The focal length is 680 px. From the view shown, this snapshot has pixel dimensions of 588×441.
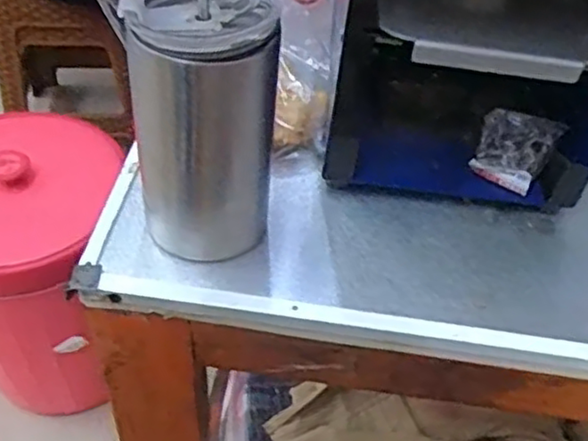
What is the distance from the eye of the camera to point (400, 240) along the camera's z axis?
0.503m

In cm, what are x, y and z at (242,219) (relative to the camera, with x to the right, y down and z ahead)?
(-3.5, 0.0, 47.2)

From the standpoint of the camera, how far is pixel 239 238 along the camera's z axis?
48.0cm

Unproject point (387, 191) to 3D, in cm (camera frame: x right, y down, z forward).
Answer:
(7.4, -2.3, 54.0)

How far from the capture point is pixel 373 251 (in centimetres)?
49.5

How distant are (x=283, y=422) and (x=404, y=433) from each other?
129 millimetres

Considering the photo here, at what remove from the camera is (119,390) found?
1.919 feet

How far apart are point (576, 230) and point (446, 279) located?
13.8 cm

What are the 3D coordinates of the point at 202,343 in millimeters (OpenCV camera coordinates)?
(-65, 88, 487)

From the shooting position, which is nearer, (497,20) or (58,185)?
(497,20)

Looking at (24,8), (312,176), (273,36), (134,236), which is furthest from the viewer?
(24,8)

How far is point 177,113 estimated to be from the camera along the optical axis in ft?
1.342

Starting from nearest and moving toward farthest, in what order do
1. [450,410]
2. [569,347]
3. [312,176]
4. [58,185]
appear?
[569,347]
[312,176]
[450,410]
[58,185]

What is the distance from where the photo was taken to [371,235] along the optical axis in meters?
0.508

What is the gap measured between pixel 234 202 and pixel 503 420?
430mm

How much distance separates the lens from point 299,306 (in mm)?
455

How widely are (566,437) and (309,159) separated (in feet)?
1.696

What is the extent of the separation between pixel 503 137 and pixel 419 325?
0.567 ft

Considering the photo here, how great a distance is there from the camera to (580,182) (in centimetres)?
51.3

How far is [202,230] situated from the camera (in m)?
0.474

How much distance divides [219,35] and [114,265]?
0.603 ft

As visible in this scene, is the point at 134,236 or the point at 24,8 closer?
the point at 134,236

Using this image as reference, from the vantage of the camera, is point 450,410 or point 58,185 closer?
point 450,410
